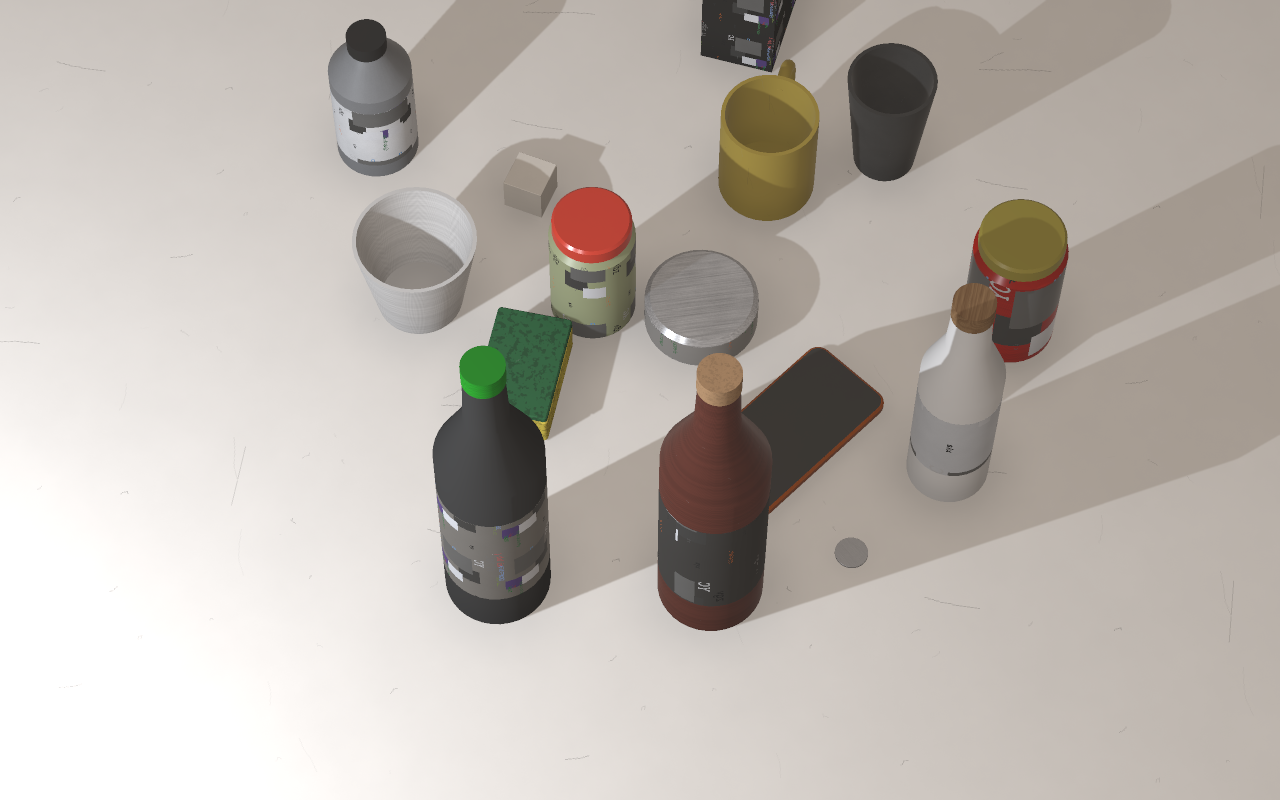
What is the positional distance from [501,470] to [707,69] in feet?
1.759

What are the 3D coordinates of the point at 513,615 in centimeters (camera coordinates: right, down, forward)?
(-9.0, 15.3, 242.0)

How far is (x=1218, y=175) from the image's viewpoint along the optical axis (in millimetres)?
2620

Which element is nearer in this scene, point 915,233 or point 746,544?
point 746,544

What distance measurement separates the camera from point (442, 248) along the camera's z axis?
2556 mm

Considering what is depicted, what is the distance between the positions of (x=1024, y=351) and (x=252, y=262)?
58.6 cm

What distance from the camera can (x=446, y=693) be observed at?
240.1 centimetres

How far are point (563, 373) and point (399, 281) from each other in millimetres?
150

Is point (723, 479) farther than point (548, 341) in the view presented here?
No

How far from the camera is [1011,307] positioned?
2.462m

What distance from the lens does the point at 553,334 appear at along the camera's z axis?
2508mm

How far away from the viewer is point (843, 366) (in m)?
2.525

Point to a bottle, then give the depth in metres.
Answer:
(958,401), 2.355 metres

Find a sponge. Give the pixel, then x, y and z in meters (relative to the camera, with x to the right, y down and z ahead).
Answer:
[533, 361], at (-0.078, -0.028, 2.497)

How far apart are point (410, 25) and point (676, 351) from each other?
37.3 centimetres

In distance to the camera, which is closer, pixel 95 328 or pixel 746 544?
pixel 746 544

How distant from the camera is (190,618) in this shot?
243.0 cm

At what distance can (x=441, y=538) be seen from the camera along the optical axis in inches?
93.44

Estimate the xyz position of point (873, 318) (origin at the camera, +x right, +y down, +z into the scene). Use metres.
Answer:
(0.175, -0.061, 2.556)
